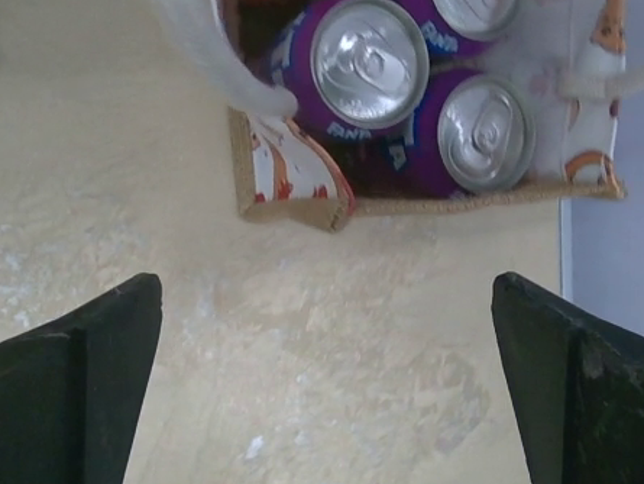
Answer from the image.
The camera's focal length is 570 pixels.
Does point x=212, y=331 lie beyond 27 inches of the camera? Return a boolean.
false
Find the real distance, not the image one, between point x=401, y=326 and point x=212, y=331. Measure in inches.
5.1 inches
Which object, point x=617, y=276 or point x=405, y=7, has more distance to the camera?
point x=617, y=276
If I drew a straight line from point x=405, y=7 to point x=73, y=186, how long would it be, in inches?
7.8 inches
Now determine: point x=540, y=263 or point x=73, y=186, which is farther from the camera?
point x=540, y=263
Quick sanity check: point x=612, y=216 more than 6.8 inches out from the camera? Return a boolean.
true
